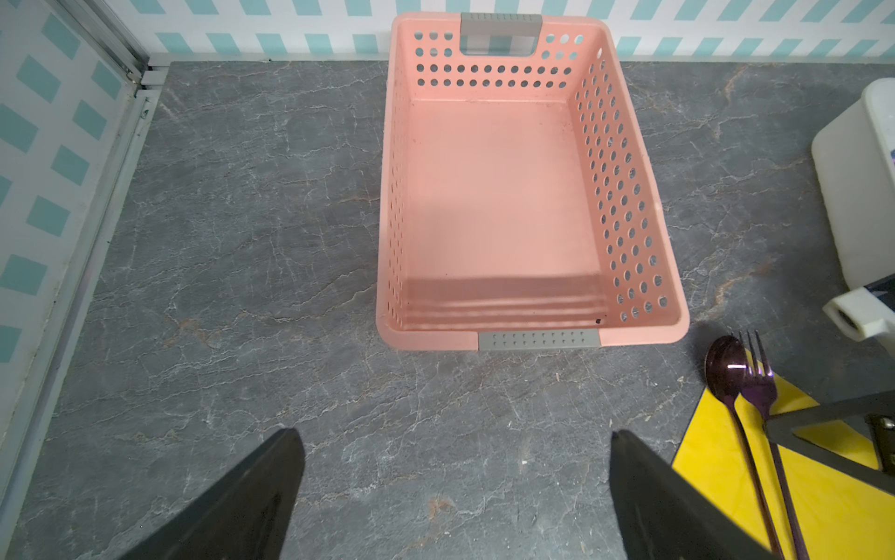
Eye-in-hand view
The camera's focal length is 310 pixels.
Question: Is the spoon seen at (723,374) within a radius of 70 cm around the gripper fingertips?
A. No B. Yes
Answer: B

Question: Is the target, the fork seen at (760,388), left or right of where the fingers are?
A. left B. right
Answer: B

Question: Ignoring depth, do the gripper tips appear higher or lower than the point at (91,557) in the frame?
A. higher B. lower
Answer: A

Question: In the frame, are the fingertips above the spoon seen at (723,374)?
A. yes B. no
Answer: B

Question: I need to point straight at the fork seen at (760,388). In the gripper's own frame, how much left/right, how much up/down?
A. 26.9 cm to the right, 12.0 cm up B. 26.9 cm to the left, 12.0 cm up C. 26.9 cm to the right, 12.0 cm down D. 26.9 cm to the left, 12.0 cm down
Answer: C

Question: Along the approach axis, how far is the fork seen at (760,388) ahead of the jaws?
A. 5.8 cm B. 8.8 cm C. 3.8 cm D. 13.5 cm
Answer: D

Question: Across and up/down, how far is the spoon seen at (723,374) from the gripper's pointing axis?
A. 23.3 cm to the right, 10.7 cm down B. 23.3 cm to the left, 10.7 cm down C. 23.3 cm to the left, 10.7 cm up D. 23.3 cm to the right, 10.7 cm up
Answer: A

